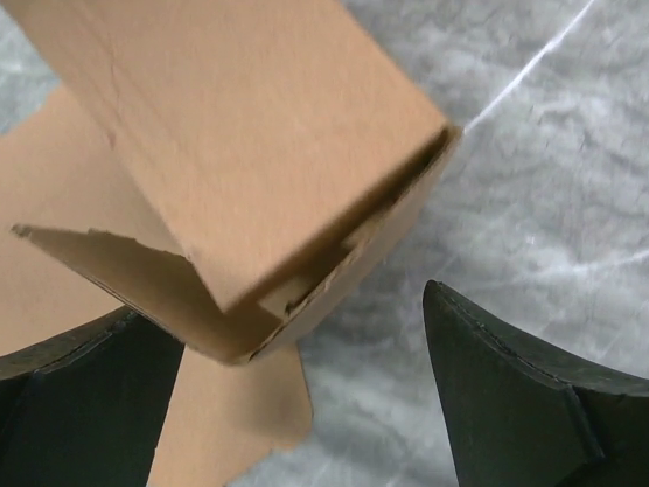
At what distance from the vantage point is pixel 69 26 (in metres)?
0.104

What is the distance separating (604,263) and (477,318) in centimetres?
9.7

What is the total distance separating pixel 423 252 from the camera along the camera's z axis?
0.184 metres

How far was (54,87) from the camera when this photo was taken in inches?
8.41

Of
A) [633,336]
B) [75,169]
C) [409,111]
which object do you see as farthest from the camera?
[75,169]

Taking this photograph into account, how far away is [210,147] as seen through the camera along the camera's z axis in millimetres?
98

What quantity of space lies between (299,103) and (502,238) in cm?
11.8

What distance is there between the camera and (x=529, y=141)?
0.184m

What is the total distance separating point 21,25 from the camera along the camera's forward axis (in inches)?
4.15

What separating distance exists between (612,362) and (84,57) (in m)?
0.196

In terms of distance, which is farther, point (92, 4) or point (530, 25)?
point (530, 25)

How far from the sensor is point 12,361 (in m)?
0.083

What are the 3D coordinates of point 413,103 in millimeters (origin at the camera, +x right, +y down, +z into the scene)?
(17, -27, 89)

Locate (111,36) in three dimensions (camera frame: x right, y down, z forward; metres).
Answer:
(-0.049, -0.047, 0.102)

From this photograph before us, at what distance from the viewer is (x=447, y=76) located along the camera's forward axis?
191 mm

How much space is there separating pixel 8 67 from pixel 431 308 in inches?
8.96

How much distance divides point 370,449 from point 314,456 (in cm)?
2.2

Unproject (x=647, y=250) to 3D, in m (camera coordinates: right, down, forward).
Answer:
(0.123, 0.003, 0.174)

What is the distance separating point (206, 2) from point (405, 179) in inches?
2.32

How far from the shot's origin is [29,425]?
0.229 ft

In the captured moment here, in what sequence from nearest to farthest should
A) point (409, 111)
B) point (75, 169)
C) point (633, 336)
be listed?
1. point (409, 111)
2. point (633, 336)
3. point (75, 169)

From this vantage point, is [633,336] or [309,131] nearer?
[309,131]

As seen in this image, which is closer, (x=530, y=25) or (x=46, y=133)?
(x=530, y=25)
